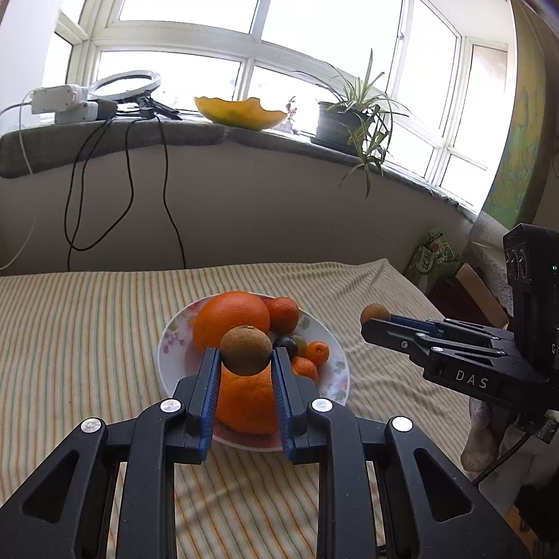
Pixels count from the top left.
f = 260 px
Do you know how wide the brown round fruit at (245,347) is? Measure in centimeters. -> 2.3 centimeters or so.
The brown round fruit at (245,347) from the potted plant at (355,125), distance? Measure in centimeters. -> It comes to 54.0 centimeters.
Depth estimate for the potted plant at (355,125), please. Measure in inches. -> Around 17.4 inches.
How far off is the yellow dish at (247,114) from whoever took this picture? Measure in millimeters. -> 393 millimeters or so.
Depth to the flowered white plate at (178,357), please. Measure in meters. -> The camera is 0.226 meters from the flowered white plate at (178,357).
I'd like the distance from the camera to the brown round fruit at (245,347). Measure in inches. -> Its depth is about 4.4 inches.
